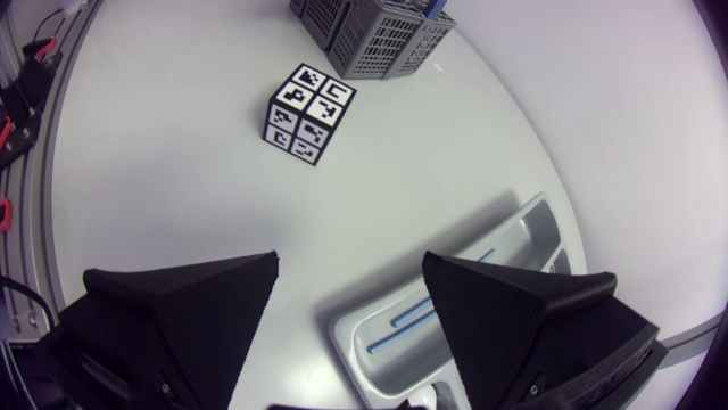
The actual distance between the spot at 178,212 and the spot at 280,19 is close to 12.7 inches.
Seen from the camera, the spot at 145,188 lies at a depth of 6.9 inches.
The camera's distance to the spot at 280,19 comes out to 12.9 inches.
